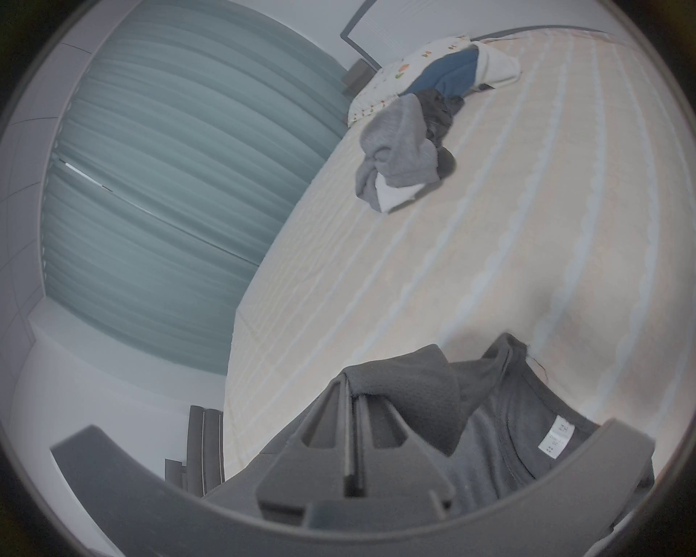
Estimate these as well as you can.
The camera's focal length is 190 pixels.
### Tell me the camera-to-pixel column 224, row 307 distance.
1.7 metres

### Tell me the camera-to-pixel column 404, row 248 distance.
0.3 metres

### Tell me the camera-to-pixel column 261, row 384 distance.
0.5 metres

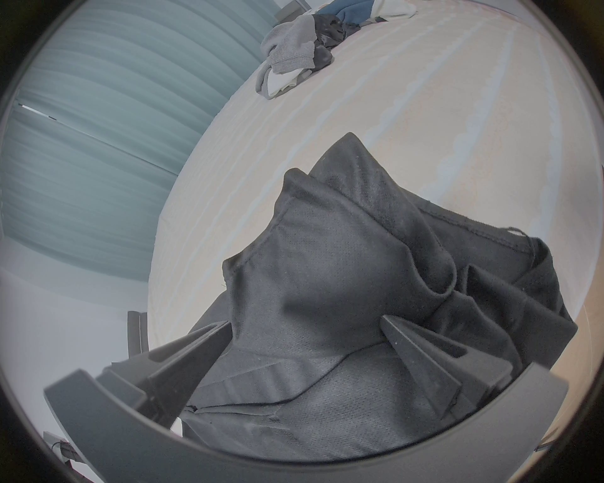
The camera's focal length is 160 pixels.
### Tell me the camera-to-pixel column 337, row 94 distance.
0.2 metres

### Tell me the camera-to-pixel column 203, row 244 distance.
0.3 metres

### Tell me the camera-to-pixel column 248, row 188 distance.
0.2 metres

